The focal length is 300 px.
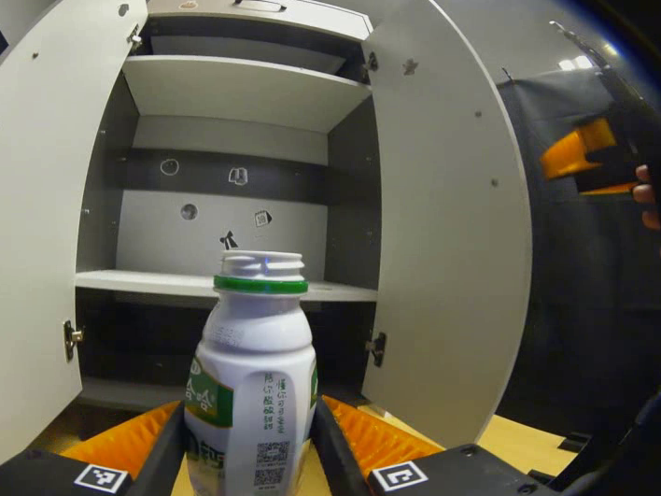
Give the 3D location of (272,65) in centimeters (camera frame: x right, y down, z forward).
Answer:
(-8.1, -39.4, 46.3)

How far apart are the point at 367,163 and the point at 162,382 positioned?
0.583 m

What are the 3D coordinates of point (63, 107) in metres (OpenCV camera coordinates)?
(-0.286, -0.198, 0.203)

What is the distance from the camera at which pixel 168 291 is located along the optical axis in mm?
338

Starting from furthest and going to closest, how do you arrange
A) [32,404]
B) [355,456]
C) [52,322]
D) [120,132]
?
[120,132]
[52,322]
[32,404]
[355,456]

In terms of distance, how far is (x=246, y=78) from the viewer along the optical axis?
19.30 inches

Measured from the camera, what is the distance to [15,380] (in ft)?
0.426

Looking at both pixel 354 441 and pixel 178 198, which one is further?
pixel 178 198

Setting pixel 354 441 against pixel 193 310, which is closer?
pixel 354 441

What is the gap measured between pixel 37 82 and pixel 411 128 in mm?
487

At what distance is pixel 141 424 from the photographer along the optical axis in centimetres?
8.6

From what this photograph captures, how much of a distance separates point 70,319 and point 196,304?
30.9 cm

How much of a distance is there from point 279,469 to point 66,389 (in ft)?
1.176

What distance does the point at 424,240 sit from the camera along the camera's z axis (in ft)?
1.312

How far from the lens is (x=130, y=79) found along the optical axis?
1.347ft

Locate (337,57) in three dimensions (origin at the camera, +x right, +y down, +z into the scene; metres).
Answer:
(0.058, -0.529, 0.602)

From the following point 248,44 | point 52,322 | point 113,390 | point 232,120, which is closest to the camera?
point 52,322

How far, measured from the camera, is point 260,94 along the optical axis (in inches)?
21.82

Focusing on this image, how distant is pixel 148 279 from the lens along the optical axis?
0.355 metres

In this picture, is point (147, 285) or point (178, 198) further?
point (178, 198)

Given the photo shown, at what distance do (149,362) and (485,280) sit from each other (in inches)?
22.45

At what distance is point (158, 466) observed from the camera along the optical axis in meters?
0.062

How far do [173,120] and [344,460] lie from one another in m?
0.785
